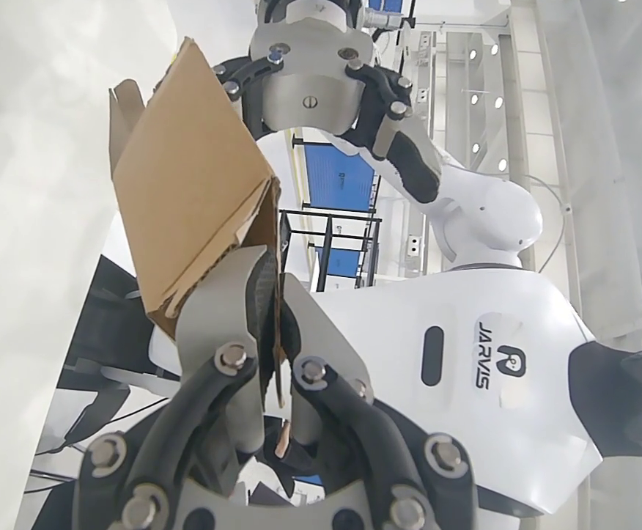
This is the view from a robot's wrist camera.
Give the depth of the brown carton @ (x=190, y=195) relative to the camera. Report lengths in meters. Answer: about 0.11 m
How far is the spot at (x=344, y=268) from where the picture was taken? Report lengths in meters. Answer: about 3.99 m
Does the spot at (x=168, y=87) lie farther from the camera than the spot at (x=512, y=91)? Yes or no? Answer: no
Need to know the nearer one: the spot at (x=580, y=480) or the spot at (x=170, y=451). Answer: the spot at (x=170, y=451)
